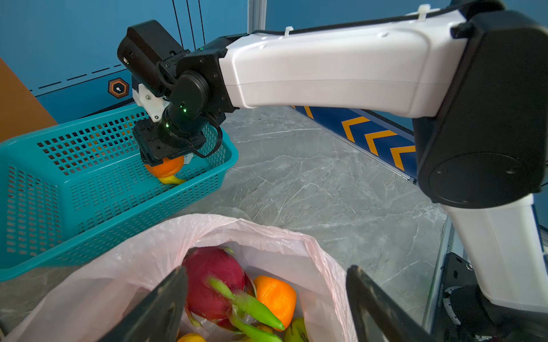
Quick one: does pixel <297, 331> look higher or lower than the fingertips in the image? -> Lower.
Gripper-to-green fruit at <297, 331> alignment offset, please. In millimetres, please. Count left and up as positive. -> (-43, -212)
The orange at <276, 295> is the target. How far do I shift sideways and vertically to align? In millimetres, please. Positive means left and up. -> (-16, -185)
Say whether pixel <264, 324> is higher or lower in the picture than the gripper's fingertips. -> Lower.
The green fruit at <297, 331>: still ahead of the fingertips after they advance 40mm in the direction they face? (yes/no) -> Yes.
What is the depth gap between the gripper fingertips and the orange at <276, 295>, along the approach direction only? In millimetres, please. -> 106
